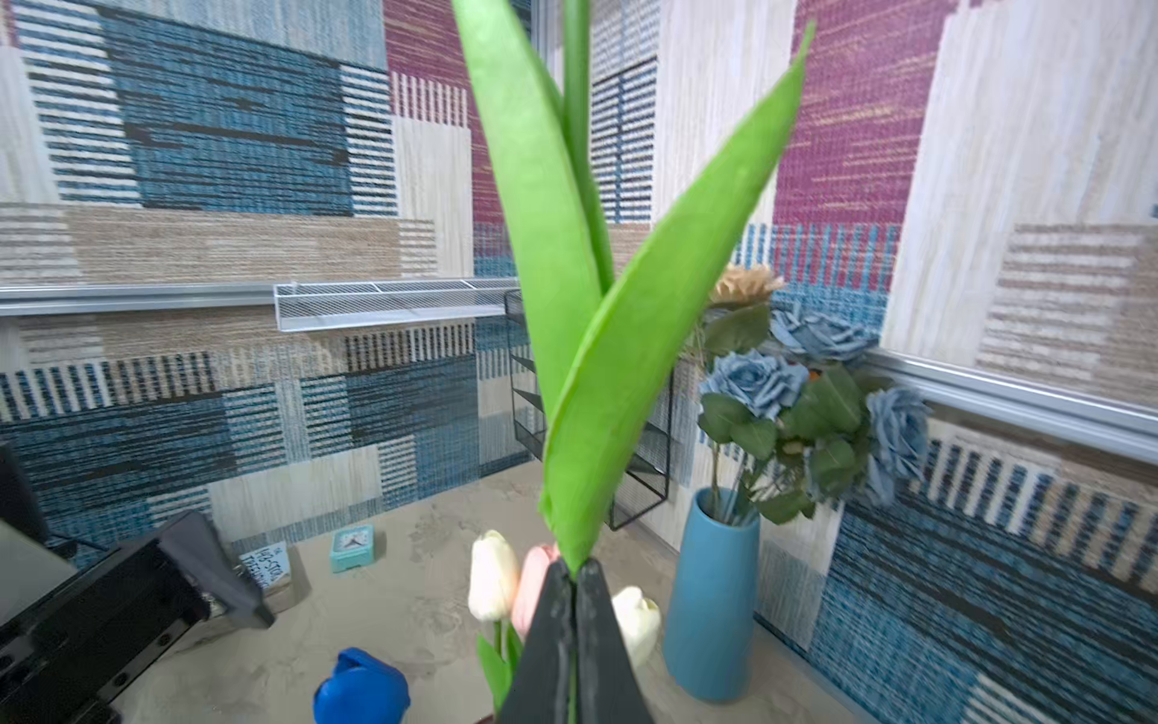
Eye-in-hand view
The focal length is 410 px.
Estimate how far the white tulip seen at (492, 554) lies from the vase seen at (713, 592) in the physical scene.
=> 30.2 centimetres.
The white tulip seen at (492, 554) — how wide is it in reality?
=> 2.8 centimetres.
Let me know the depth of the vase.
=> 43.2 centimetres.
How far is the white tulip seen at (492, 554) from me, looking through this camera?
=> 24.1 centimetres.
